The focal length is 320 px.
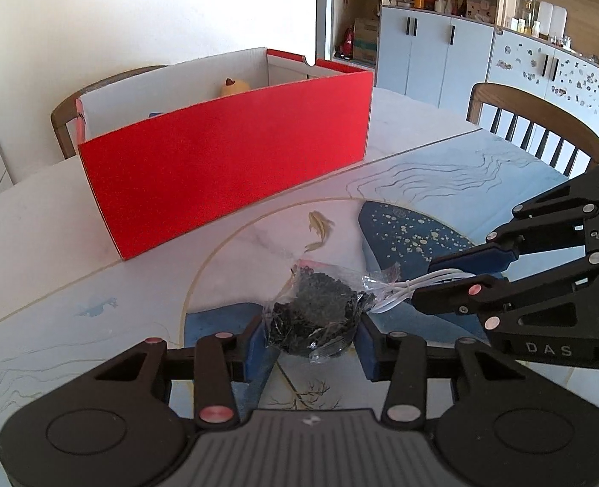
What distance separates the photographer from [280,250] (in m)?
0.249

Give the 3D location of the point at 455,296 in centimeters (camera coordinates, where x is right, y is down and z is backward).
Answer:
(8.1, 2.7, -15.1)

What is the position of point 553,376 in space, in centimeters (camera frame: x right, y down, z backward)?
(17.3, 9.1, -15.3)

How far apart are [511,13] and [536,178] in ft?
6.496

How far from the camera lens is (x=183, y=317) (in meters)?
0.202

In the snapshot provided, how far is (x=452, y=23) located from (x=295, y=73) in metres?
2.022

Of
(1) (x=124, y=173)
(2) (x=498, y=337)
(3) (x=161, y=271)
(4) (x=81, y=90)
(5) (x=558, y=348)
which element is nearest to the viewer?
(5) (x=558, y=348)

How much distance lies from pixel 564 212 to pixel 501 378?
0.108 metres

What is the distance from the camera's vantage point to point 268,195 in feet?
0.991

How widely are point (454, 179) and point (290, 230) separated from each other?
209mm

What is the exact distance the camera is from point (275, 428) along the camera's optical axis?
0.179ft

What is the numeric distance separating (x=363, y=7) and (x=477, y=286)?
313.2 cm

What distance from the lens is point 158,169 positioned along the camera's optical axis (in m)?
0.213

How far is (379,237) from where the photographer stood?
0.854ft

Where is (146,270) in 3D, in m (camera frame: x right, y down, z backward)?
(-0.121, 0.021, -0.233)

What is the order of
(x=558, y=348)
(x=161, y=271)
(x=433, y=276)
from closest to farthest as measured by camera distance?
(x=558, y=348) < (x=433, y=276) < (x=161, y=271)

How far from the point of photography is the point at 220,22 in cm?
91.0

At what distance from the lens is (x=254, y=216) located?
28.1 centimetres

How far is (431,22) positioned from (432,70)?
0.373 m

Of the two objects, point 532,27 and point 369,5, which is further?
point 369,5

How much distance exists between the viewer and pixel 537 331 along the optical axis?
0.088 m

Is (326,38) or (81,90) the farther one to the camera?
(326,38)

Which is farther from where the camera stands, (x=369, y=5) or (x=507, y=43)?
(x=369, y=5)
